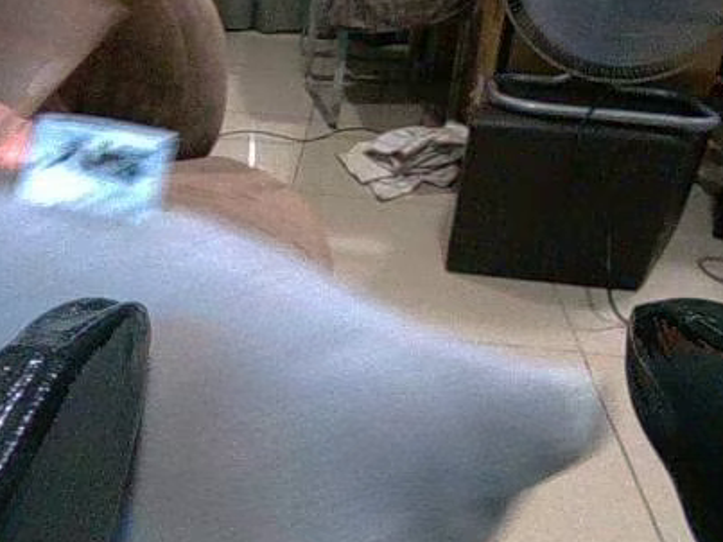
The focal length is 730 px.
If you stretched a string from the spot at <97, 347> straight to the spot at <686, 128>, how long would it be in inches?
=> about 49.7 in
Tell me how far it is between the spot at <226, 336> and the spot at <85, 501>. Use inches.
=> about 1.9 in
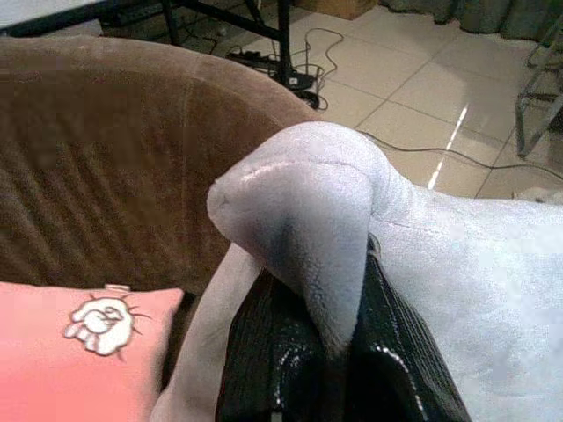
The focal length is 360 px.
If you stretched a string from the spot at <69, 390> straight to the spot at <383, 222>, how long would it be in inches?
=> about 16.2 in
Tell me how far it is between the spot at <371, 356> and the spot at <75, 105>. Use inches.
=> about 19.2 in
